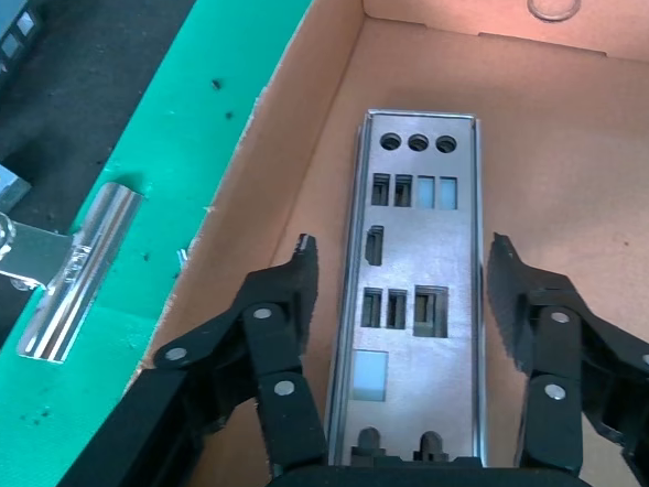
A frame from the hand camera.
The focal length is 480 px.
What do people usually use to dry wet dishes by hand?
a dish towel
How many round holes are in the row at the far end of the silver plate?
There are three round holes.
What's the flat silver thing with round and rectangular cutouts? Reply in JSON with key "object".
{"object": "metal I/O shield plate"}
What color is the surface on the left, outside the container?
bright green
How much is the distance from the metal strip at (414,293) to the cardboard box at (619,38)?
Approx. 6.2 in.
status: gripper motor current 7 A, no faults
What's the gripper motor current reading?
The gripper motor current is 7 A.
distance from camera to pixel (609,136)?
Approx. 8.0 in.
